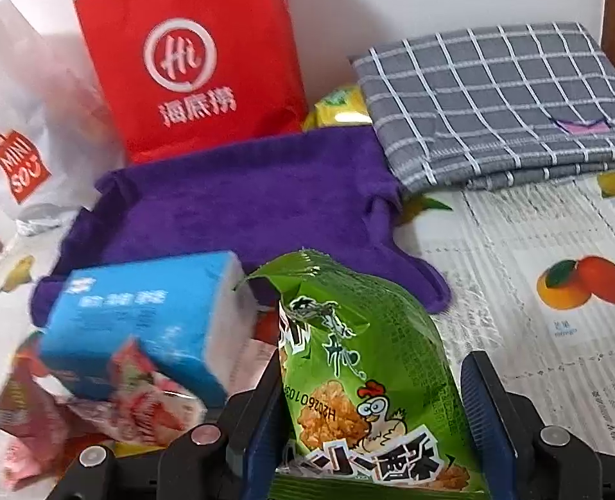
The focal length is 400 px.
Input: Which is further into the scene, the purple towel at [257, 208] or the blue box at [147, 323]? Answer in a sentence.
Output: It would be the purple towel.
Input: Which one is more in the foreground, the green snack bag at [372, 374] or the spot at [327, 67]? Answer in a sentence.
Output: The nearer one is the green snack bag at [372, 374].
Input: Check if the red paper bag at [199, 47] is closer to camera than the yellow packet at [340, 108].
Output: Yes
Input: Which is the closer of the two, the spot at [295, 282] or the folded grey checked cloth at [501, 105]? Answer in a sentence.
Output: The nearer one is the spot at [295, 282].
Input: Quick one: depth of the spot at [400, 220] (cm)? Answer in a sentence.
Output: I'd say 32.8 cm.
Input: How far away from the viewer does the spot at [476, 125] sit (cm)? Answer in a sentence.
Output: It's roughly 36.4 cm from the lens.
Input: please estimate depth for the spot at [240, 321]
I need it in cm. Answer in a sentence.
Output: I'd estimate 25.9 cm.
